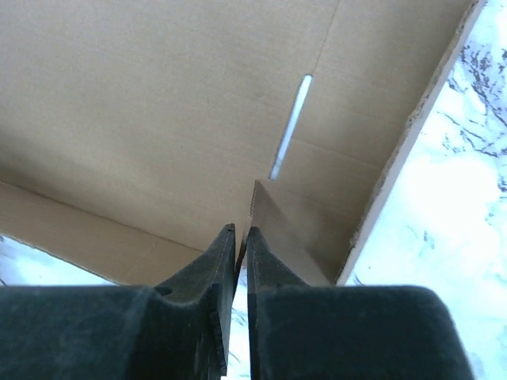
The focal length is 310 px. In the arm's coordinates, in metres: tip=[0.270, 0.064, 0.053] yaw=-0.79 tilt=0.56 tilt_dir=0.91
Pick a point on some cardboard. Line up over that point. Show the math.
Cardboard: pixel (145, 108)
Where the gripper would land: (251, 205)
Error right in the image ≈ -0.059 m
Error up in the image ≈ 0.057 m
Image right, in the arm's axes = (cos(yaw), sin(yaw)) = (cos(-0.79), sin(-0.79)) = (0.704, -0.710)
Image up, in the arm's axes = (-sin(yaw), cos(yaw)) = (0.710, 0.704)
Move = error right · image right + error up · image up = -0.059 · (0.704, -0.710) + 0.057 · (0.710, 0.704) = (-0.001, 0.082) m
New position = tip + move = (0.270, 0.064) + (-0.001, 0.082) = (0.269, 0.146) m
Distance to move = √((-0.001)² + 0.082²) = 0.082 m
Lined up to begin with (within 0.02 m)? 0.082 ≥ 0.02, so no
